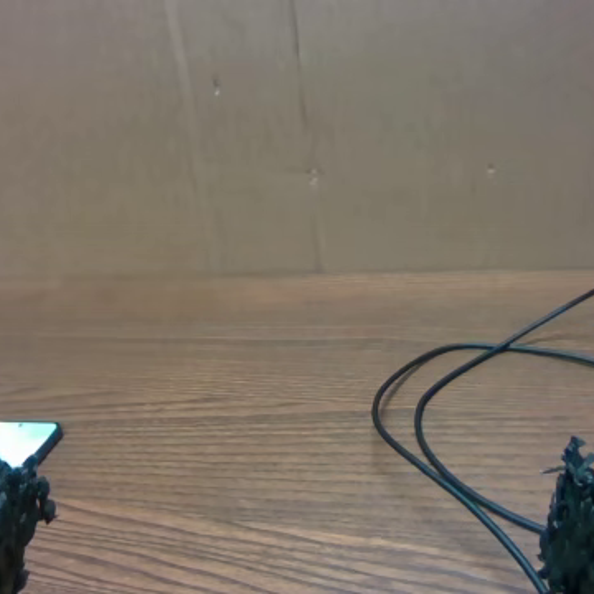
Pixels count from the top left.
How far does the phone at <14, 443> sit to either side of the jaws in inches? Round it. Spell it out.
Left nine inches

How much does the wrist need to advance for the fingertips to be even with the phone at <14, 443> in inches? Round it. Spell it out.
Ten inches

